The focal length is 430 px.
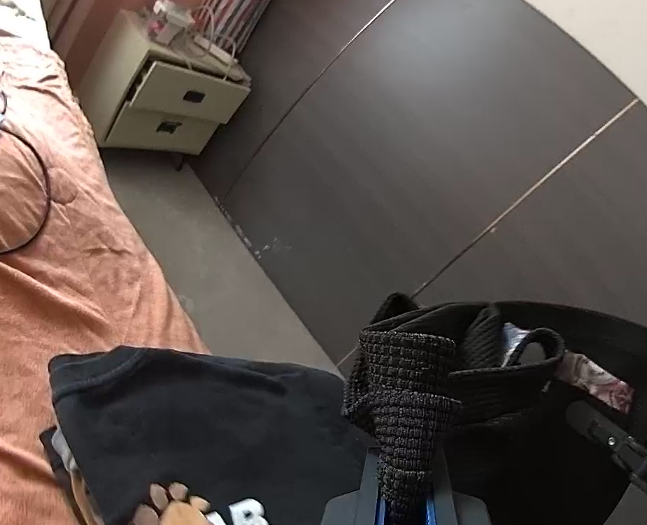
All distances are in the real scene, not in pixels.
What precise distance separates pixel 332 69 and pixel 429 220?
568 mm

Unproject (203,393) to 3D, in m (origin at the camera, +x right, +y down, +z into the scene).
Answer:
(-0.099, 0.100, 0.323)

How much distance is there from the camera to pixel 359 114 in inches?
47.12

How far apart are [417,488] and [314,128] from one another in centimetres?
127.5

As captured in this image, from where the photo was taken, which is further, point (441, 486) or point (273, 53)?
point (273, 53)

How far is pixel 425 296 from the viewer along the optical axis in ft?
3.698

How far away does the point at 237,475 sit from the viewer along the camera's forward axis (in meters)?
0.280

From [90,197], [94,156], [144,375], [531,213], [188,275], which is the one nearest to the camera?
[144,375]

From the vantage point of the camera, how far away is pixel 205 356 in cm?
35.6

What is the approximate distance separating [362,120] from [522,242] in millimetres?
564

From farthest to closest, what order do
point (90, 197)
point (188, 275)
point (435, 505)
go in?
point (188, 275) → point (90, 197) → point (435, 505)

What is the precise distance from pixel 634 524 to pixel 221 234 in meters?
1.594

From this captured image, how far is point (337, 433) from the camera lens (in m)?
0.360

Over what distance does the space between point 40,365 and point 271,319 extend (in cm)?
97.2

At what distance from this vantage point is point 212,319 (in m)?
1.117

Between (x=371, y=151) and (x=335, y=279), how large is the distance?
1.273 feet

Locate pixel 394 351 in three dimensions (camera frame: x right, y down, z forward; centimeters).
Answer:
(1.8, 2.2, 10.4)

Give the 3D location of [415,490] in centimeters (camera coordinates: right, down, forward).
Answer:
(2.1, 5.3, 8.9)

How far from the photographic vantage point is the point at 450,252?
1.084 metres

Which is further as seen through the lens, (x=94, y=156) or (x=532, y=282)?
(x=532, y=282)

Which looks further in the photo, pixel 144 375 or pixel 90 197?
pixel 90 197

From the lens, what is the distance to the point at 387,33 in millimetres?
1143

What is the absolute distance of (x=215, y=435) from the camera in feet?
0.967
